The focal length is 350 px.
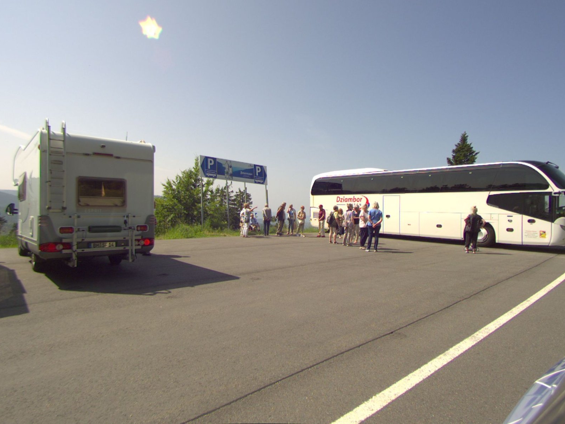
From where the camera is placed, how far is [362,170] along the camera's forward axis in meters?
19.5

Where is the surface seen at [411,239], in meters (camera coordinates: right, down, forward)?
(6.11, 1.27, 16.99)

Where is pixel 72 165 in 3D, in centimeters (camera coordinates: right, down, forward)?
(-412, -88, 668)

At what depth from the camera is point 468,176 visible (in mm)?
17437

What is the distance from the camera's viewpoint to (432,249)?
13251 mm

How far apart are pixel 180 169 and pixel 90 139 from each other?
15.4 m

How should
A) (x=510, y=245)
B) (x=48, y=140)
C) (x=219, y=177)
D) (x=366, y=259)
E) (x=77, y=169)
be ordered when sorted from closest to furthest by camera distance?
1. (x=48, y=140)
2. (x=77, y=169)
3. (x=366, y=259)
4. (x=510, y=245)
5. (x=219, y=177)

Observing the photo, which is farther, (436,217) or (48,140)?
(436,217)

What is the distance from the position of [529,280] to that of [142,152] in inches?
344

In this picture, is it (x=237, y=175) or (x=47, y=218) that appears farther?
(x=237, y=175)

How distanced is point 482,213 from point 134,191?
11518 mm

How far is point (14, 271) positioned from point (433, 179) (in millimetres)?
18020

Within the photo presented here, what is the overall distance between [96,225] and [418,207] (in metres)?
15.1

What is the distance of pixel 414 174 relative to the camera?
17115 millimetres

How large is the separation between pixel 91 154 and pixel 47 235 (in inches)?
68.2

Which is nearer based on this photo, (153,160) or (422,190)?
(153,160)

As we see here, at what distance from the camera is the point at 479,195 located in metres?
14.9

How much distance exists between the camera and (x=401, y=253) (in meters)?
11.7

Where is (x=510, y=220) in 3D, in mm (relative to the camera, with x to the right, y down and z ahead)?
(8801, 321, 14065)

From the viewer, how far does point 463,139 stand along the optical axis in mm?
48197

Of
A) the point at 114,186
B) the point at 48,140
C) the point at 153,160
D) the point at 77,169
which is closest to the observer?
the point at 48,140

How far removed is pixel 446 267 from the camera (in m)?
9.22

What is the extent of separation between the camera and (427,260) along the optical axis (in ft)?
33.6
